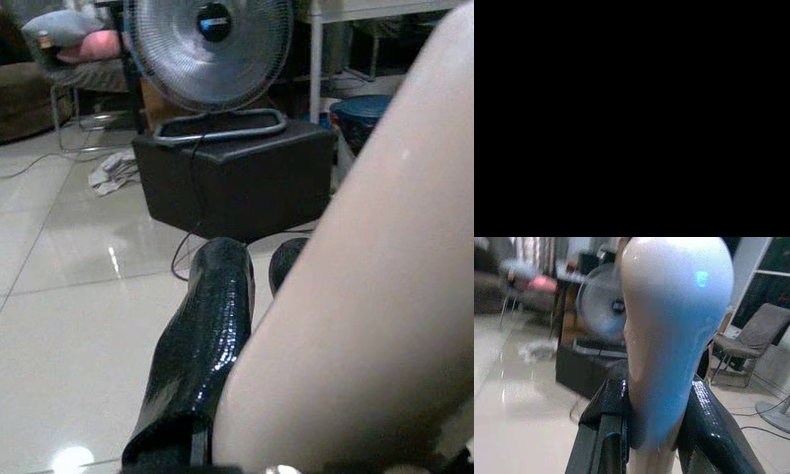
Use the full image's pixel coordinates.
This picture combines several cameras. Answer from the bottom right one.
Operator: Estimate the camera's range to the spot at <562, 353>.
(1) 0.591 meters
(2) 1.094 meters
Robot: (2) 1.094 meters
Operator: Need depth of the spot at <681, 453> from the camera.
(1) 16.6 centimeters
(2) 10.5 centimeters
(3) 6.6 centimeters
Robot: (3) 6.6 centimeters
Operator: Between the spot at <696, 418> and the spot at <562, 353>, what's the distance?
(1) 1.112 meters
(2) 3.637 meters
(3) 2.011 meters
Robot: (1) 1.112 meters
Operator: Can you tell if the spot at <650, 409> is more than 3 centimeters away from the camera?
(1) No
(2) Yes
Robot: (2) Yes
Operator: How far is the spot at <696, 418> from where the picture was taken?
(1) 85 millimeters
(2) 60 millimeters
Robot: (2) 60 millimeters
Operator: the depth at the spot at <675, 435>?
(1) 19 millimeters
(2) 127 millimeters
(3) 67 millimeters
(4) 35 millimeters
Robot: (3) 67 millimeters
